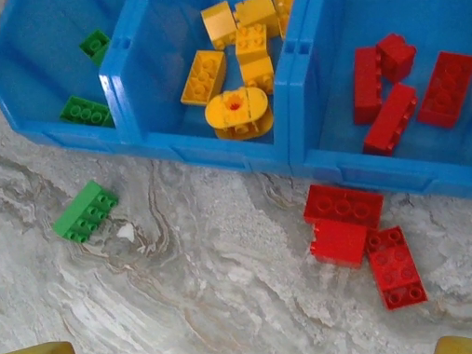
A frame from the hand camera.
If the askew outer red brick located at column 397, row 267 and the orange-yellow bricks traded places, would the orange-yellow bricks then be on the left or right of the askew outer red brick located at column 397, row 267 in the photo?
Answer: right
Taking error as where the robot ended minus where it should be, in image x increasing rightward: if it should be at the orange-yellow bricks but ended at the askew outer red brick located at column 397, row 267, is the error negative or positive?
Answer: positive
Would a line sliding down from the top of the photo reach the orange-yellow bricks before the askew outer red brick located at column 397, row 267?
Answer: yes
If you crop this photo a little at a time from the top edge, which of the orange-yellow bricks or the askew outer red brick located at column 397, row 267 gets cut off first?
Answer: the orange-yellow bricks
